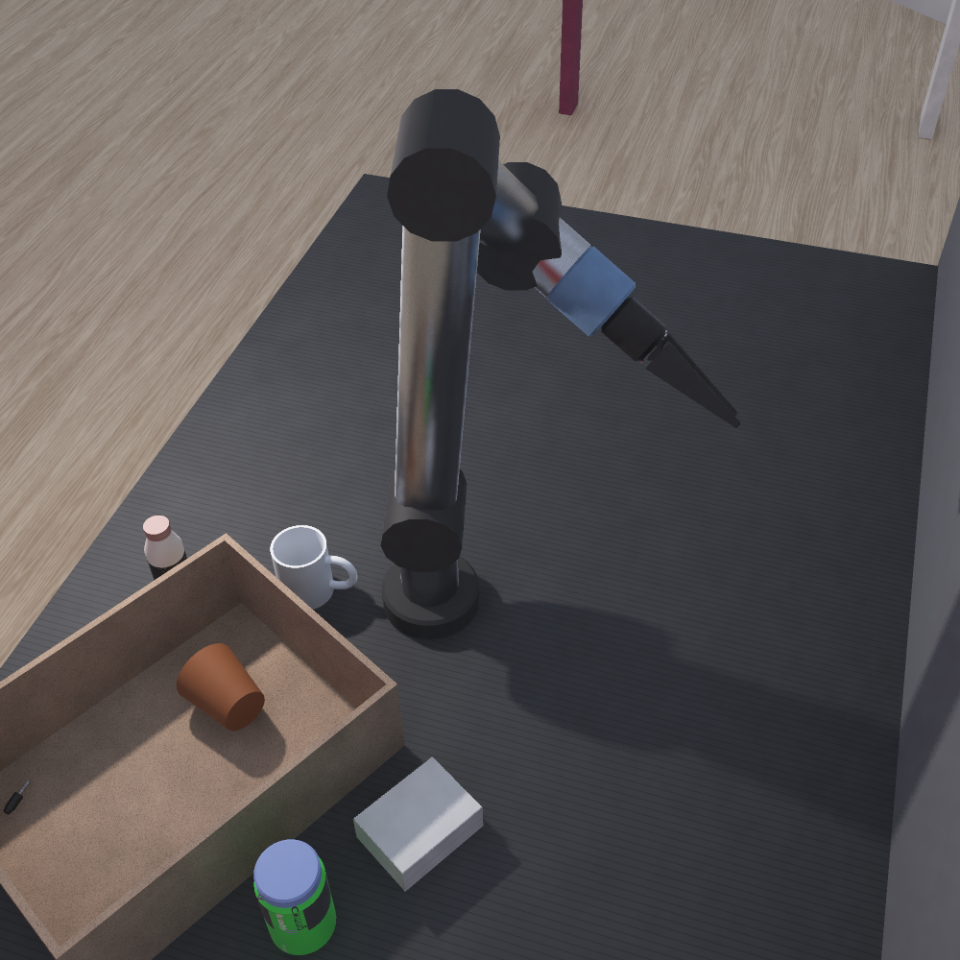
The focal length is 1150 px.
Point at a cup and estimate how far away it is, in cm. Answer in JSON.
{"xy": [221, 686], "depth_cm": 125.7}
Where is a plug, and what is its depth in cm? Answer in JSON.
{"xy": [15, 800], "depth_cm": 122.9}
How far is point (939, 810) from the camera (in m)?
1.00
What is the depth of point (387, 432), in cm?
163.6
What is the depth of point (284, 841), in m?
1.08
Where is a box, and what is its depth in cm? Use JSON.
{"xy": [419, 823], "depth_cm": 117.1}
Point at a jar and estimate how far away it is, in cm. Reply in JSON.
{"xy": [295, 897], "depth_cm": 103.8}
